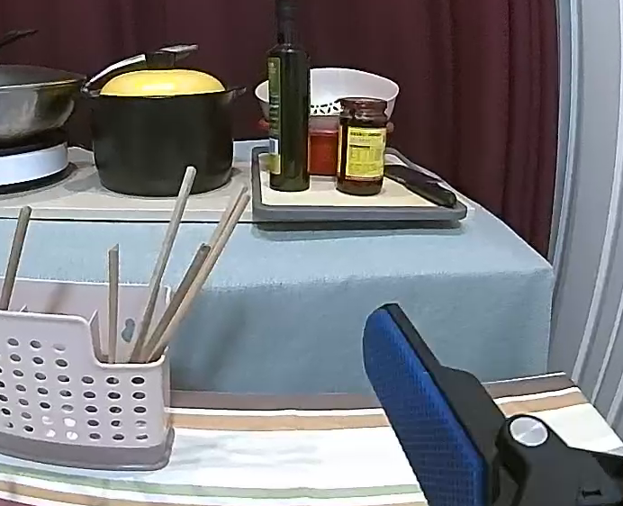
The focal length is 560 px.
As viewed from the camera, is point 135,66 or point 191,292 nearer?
point 191,292

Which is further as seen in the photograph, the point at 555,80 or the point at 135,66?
the point at 555,80

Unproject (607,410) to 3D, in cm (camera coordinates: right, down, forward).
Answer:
(58.0, 30.9, 92.0)

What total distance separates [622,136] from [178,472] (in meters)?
0.908

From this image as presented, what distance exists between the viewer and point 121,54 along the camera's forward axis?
106.4 centimetres

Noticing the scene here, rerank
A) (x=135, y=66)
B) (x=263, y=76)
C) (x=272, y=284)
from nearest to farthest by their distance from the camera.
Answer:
1. (x=272, y=284)
2. (x=135, y=66)
3. (x=263, y=76)

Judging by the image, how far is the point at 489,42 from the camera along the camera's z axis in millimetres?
926

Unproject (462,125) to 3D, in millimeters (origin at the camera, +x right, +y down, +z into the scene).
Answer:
(310, -240, 1059)

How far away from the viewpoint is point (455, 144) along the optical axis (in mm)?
1107

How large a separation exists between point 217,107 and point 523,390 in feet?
1.787

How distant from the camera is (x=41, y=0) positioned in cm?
96.8

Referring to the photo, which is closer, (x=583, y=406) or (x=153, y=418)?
(x=153, y=418)

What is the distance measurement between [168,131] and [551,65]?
72.7cm

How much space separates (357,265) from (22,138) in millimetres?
500

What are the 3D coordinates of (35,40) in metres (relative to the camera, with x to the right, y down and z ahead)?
(-0.570, -0.445, 0.994)

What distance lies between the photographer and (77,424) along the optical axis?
394mm

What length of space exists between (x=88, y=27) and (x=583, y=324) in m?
1.192

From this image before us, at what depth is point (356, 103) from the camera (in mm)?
721

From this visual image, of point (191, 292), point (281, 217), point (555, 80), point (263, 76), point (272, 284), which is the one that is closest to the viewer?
point (191, 292)

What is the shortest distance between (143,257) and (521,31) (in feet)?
2.522

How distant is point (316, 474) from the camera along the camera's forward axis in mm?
434

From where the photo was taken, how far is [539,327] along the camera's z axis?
26.27 inches

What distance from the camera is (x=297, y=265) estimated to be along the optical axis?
2.123ft
